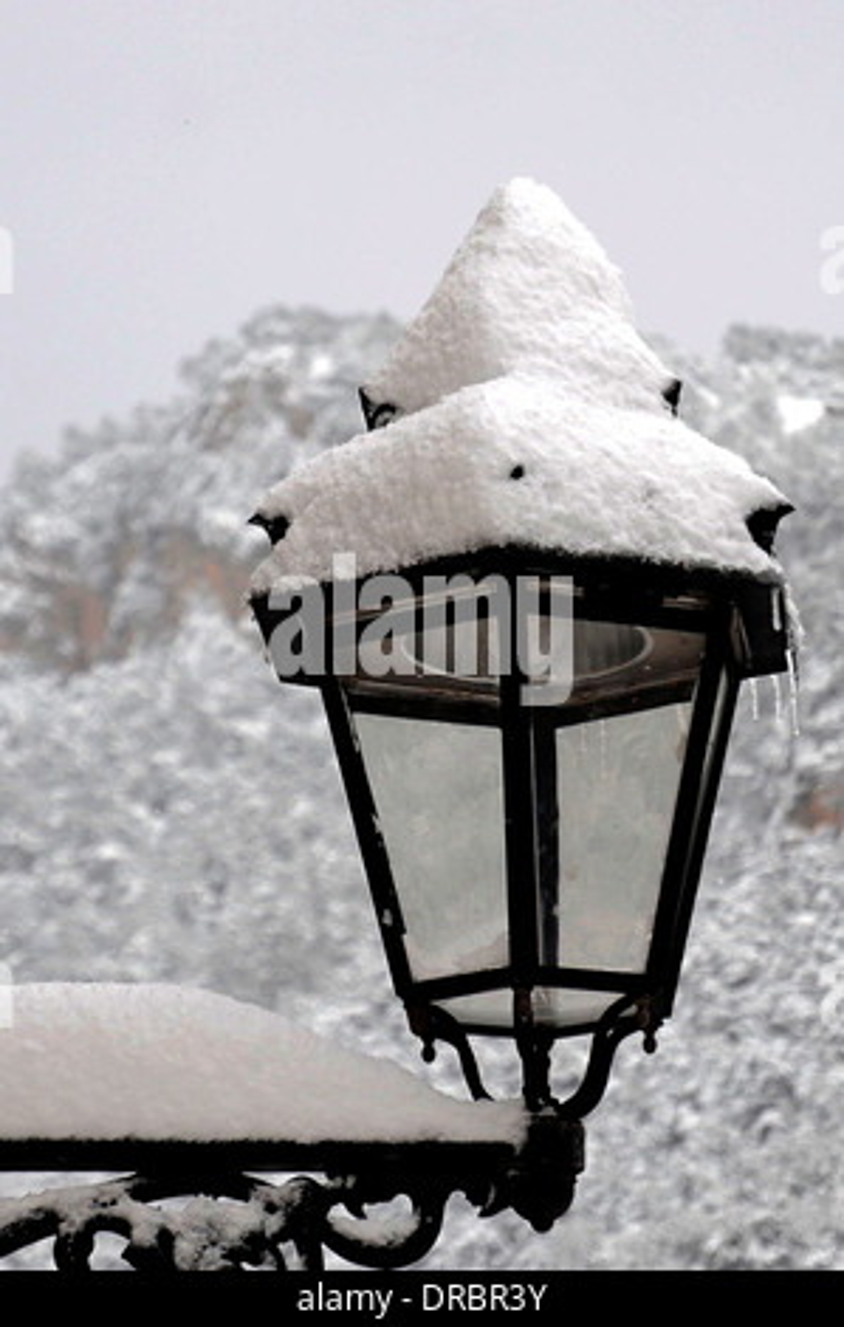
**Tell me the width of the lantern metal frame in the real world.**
Roughly 52 cm.

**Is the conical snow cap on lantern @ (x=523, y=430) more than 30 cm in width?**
Yes.

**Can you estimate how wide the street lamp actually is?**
Something like 49 cm.

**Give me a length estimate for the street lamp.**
88 cm end to end.

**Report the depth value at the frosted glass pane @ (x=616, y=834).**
I'd estimate 333 cm.

